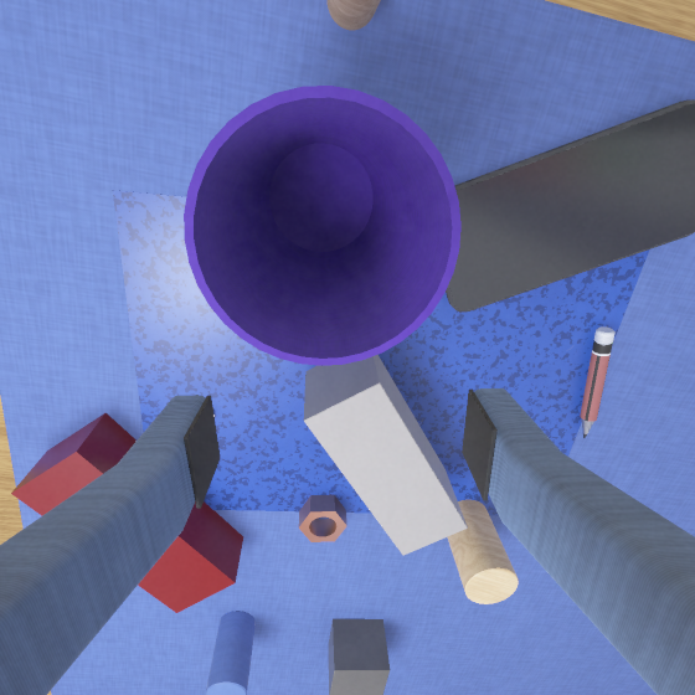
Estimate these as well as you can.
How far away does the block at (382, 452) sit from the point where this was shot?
0.255 metres
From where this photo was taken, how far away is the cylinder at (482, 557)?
0.306 metres
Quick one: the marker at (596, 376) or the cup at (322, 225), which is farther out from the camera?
The marker
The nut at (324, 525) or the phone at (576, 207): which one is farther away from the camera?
The nut
